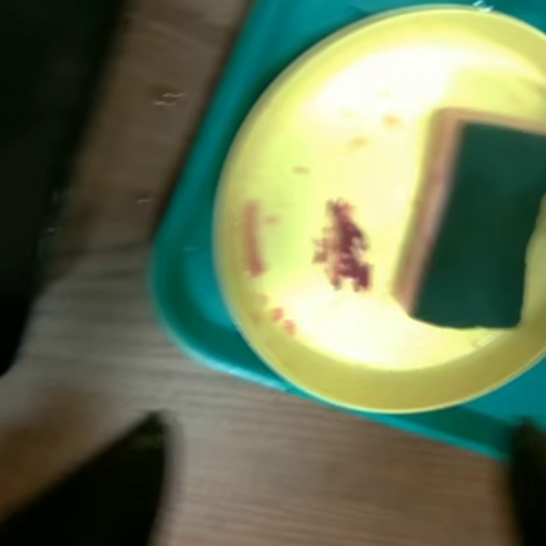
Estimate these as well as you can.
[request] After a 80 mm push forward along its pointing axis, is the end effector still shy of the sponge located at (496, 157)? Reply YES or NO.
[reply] YES
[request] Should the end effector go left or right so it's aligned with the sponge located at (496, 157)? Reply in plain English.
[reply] Relative to my fingers, the sponge located at (496, 157) is on my right.
